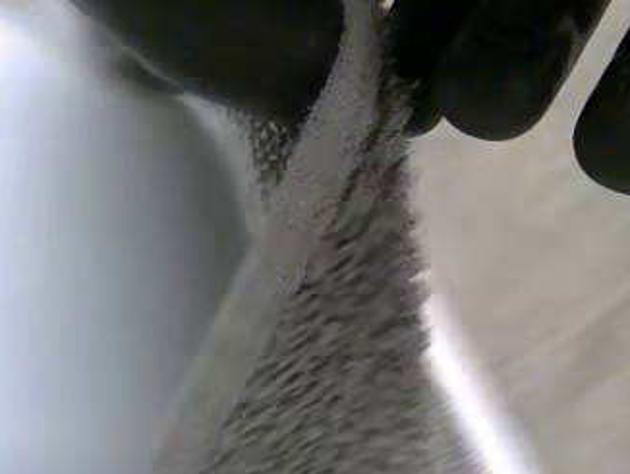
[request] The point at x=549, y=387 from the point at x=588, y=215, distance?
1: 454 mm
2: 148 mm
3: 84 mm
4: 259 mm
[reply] 2
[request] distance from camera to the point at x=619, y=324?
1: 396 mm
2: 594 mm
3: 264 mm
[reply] 2
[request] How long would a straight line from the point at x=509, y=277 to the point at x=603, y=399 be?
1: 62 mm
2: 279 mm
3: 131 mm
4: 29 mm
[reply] 3
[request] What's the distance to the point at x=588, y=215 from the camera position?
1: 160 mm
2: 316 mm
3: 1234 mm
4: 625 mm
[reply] 4
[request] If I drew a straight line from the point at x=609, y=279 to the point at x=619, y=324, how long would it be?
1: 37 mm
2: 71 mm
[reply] 1
